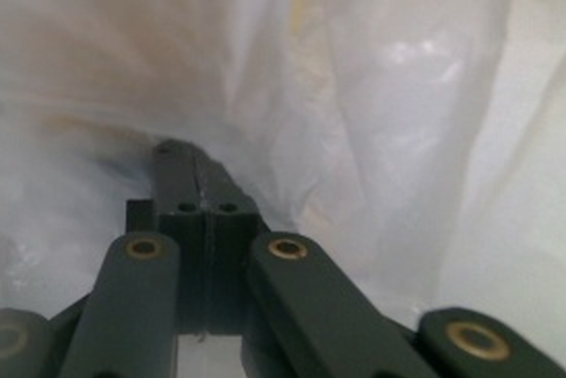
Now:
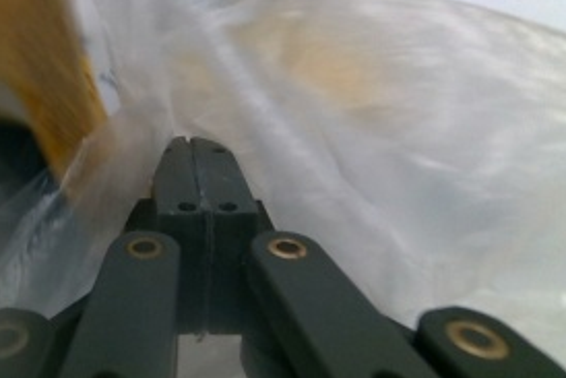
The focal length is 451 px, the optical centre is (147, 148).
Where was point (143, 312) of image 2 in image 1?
on the gripper
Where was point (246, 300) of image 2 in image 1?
on the gripper
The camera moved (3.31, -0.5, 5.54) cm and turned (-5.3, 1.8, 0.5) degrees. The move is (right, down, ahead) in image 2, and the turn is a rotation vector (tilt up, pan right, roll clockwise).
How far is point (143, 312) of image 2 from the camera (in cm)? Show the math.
Match in image 1: it moves with the camera, so can't triangulate
Depth ≈ 5.6 cm
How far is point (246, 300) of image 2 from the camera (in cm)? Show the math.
Match in image 1: it moves with the camera, so can't triangulate
Depth ≈ 7.5 cm
